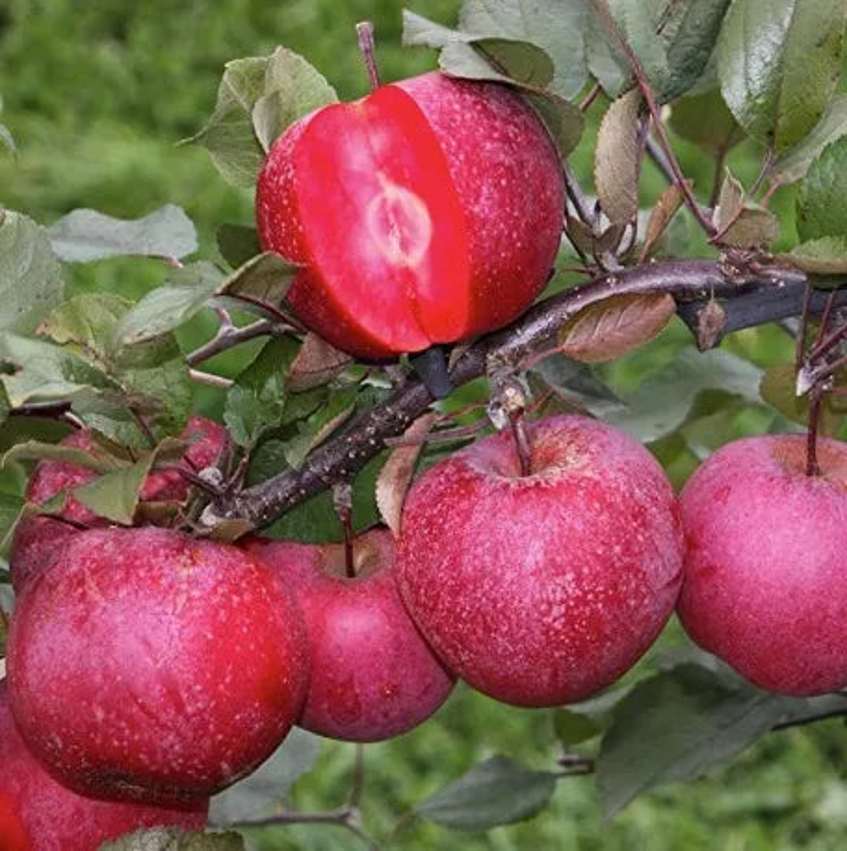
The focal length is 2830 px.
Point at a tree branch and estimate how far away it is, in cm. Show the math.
Location: (521, 350)
Opposite edges: (208, 517), (799, 272)
Span in the image = √((799 − 208)² + (517 − 272)²) = 640 px
Actual span ≈ 16.5 cm
Distance = focal length × actual span / span in the image = 2830 × 16.5 / 640 = 73.0 cm
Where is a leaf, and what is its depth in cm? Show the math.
Location: (678, 731)
Opposite edges: (597, 772), (766, 692)
Span in the image = √((766 − 597)² + (772 − 692)²) = 187 px
Actual span ≈ 6.2 cm
Distance = focal length × actual span / span in the image = 2830 × 6.2 / 187 = 93.8 cm
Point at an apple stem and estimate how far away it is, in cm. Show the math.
Location: (346, 523)
Opposite edges: (340, 482), (351, 578)
Span in the image = √((351 − 340)² + (578 − 482)²) = 97 px
Actual span ≈ 2.6 cm
Distance = focal length × actual span / span in the image = 2830 × 2.6 / 97 = 75.9 cm
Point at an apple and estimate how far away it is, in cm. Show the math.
Location: (413, 214)
Opposite edges: (264, 248), (558, 170)
Span in the image = √((558 − 264)² + (248 − 170)²) = 304 px
Actual span ≈ 7.5 cm
Distance = focal length × actual span / span in the image = 2830 × 7.5 / 304 = 69.8 cm
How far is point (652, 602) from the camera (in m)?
0.711
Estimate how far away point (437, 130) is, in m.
0.700
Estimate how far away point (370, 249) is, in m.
0.701
